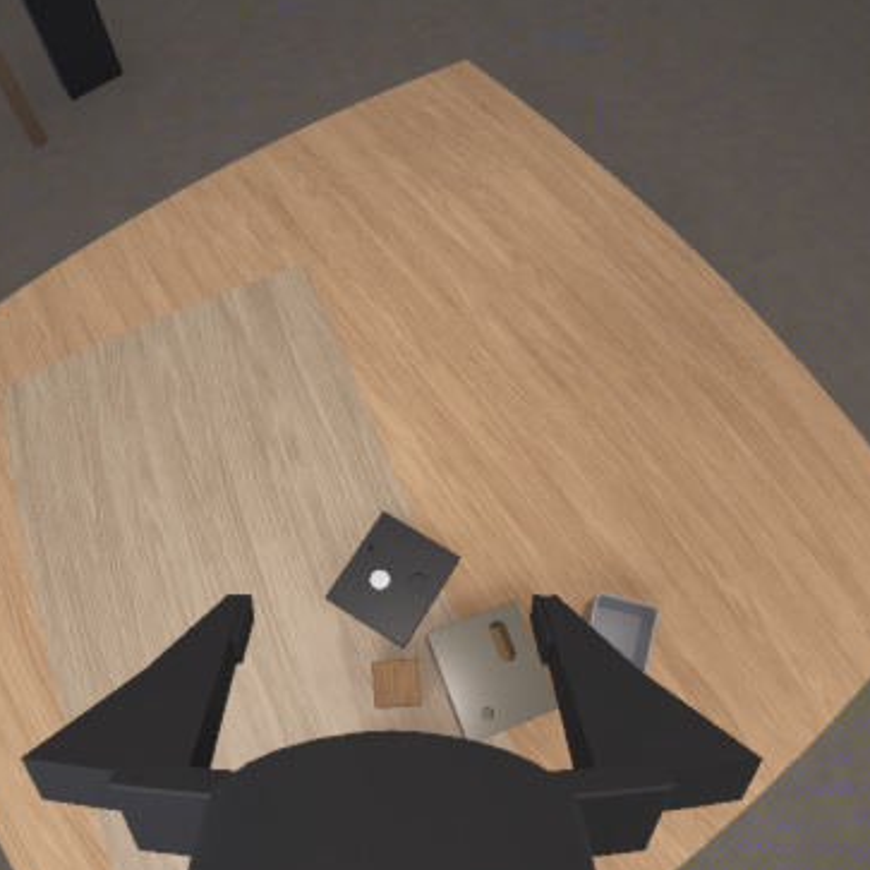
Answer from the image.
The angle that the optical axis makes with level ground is 66°.
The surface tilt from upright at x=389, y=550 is 89°.
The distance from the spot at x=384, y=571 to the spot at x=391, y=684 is 0.079 meters.
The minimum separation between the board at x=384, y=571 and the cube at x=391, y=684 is 0.010 meters.
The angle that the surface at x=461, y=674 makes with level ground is 0°.
